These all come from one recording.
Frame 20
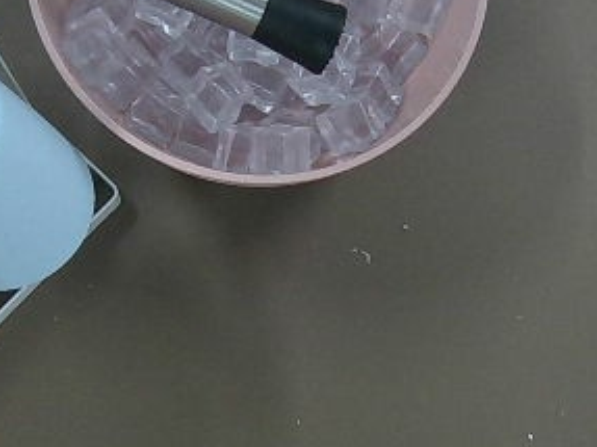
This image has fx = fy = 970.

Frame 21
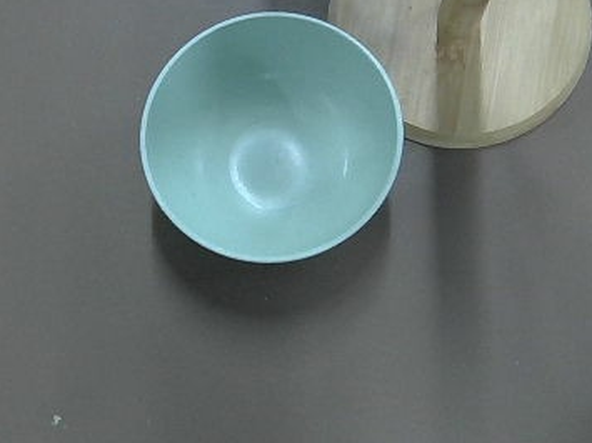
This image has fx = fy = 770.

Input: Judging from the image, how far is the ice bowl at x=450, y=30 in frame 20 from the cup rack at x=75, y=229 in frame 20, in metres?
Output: 0.196
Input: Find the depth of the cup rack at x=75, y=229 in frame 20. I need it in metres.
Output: 0.399
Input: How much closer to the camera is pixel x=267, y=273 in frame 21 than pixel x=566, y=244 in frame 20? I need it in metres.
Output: 0.072
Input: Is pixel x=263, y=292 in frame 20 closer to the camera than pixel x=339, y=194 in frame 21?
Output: Nope.
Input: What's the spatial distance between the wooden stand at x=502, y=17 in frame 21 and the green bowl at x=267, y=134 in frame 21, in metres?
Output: 0.152
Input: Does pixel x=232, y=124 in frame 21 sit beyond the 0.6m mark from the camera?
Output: Nope.
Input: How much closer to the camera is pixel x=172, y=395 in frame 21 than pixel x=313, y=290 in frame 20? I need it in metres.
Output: 0.070
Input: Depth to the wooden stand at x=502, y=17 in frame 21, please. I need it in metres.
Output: 0.455
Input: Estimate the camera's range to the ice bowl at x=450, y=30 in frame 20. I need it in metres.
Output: 0.460
